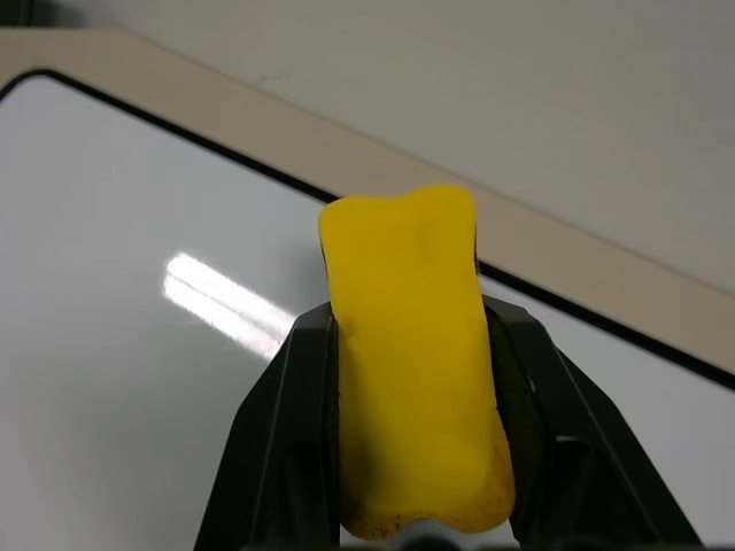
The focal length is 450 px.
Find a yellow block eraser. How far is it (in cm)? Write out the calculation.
Location: (414, 355)
Opposite edges: (401, 195), (431, 517)
Span in pixels = √((431 - 401)² + (517 - 195)²) = 323 px
Real span ≈ 6.6 cm
Depth = focal length · real span / span in pixels = 450 · 6.6 / 323 = 9.2 cm
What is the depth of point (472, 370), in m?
0.081
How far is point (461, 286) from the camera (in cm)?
9.1
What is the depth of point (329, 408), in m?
0.067
